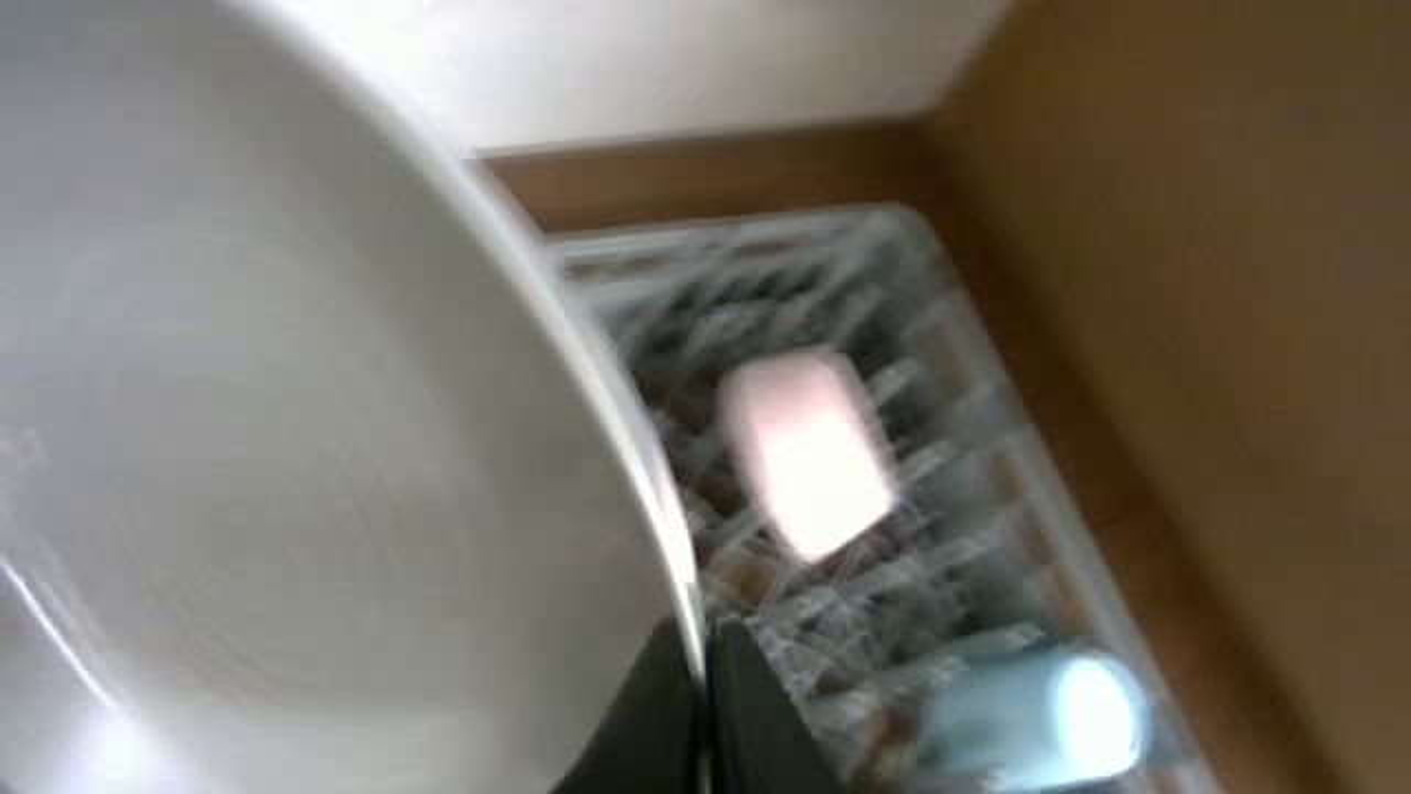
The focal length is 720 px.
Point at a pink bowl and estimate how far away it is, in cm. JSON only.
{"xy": [805, 453], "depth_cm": 36.8}
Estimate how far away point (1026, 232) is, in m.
0.642
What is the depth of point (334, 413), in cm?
11.1
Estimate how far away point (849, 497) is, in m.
0.378
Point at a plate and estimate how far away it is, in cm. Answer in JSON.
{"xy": [265, 398], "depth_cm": 11.3}
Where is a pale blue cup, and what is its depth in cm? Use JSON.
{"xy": [1059, 717], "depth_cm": 35.3}
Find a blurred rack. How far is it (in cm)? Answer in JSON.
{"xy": [971, 508], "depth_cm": 46.8}
